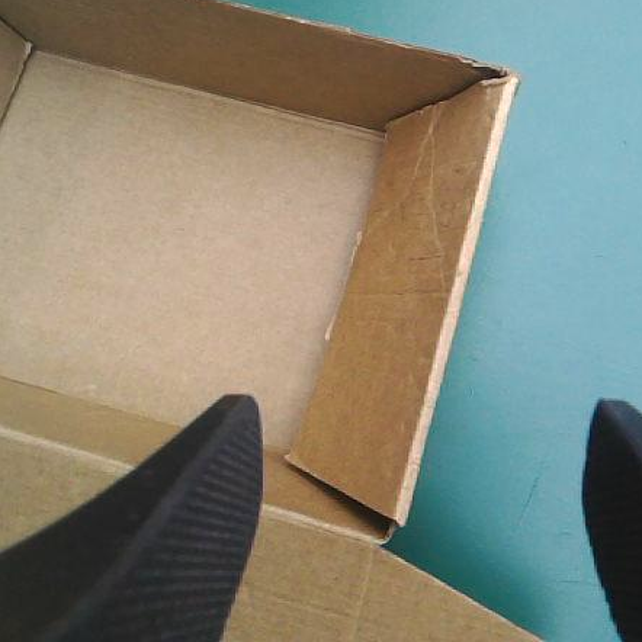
the box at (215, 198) L/R of the jaws: left
the box depth (from camera): 0.381 m
